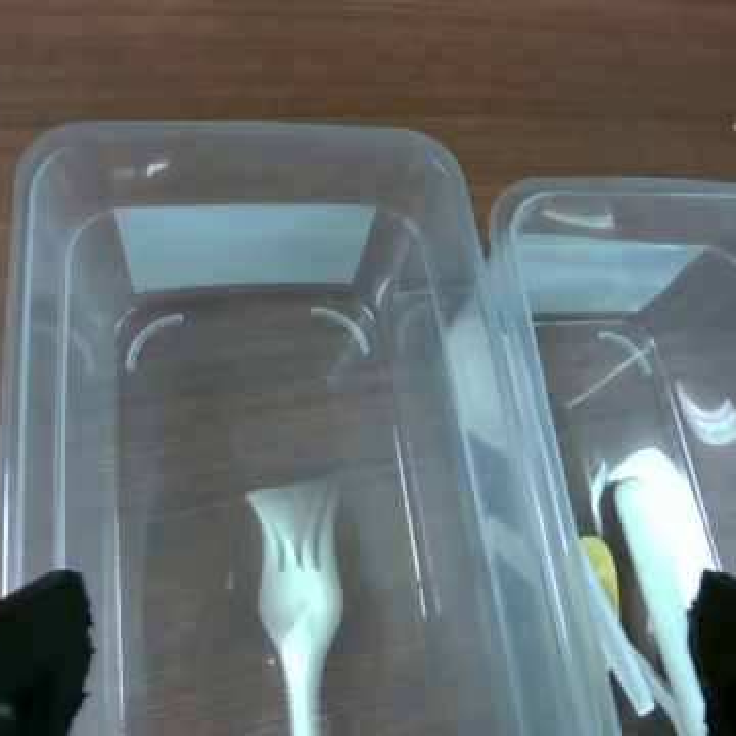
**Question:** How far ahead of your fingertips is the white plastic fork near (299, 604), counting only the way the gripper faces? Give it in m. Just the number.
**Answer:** 0.114

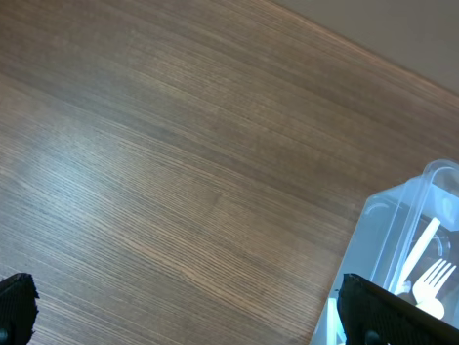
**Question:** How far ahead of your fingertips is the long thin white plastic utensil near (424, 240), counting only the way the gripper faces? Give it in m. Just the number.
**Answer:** 0.217

